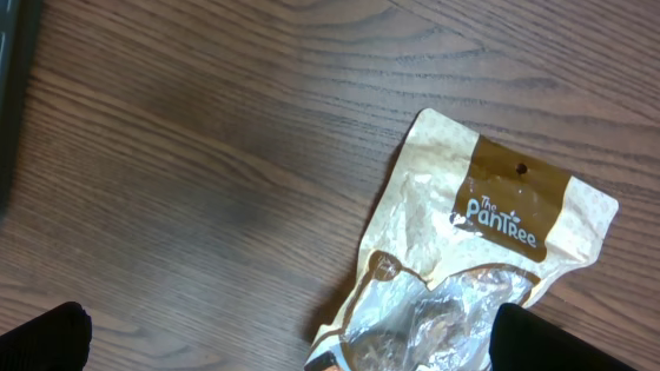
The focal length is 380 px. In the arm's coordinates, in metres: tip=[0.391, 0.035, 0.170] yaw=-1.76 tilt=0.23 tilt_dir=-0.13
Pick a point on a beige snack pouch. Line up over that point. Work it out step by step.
Beige snack pouch: pixel (488, 223)
Spot straight below the gripper: (287, 182)
Gap right in the image ~ 0.128 m
Gap up in the image ~ -0.018 m
Image right, in the arm's axes = (cos(yaw), sin(yaw)) = (cos(-1.76), sin(-1.76)) = (-0.188, -0.982)
Image up, in the arm's axes = (-sin(yaw), cos(yaw)) = (0.982, -0.188)
Move = gap right * image right + gap up * image up = 0.128 * (-0.188, -0.982) + (-0.018) * (0.982, -0.188) = (-0.042, -0.122) m
Target = tip + move = (0.391, 0.035) + (-0.042, -0.122) = (0.349, -0.087) m
Distance to move = sqrt((-0.042)**2 + (-0.122)**2) = 0.129 m
Lined up already (within 0.02 m)? 0.129 >= 0.02, so no
